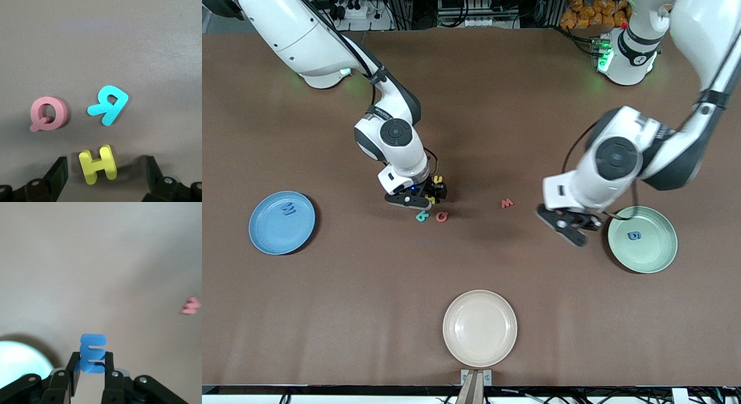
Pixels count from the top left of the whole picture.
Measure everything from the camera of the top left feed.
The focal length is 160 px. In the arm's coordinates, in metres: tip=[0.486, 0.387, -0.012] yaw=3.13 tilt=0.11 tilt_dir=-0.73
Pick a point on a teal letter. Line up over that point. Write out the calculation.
Teal letter: at (108, 104)
Spot straight below the gripper: (106, 160)
Offset right in the image: about 0.004 m
Offset up in the image: about 0.057 m
Image right, in the arm's axes = (cos(yaw), sin(yaw)) = (cos(3.13), sin(3.13)) = (-1.000, 0.012)
Image up, in the arm's axes = (-sin(yaw), cos(yaw)) = (-0.012, -1.000)
Move = offset right * image right + offset up * image up = 0.004 * (-1.000, 0.012) + 0.057 * (-0.012, -1.000) = (-0.005, -0.057) m
Goal = tip + move = (0.486, 0.387) + (-0.005, -0.057) = (0.481, 0.330) m
Length of the move = sqrt((-0.005)^2 + (-0.057)^2) = 0.057 m
Already lined up (within 0.02 m)? 0.057 >= 0.02, so no
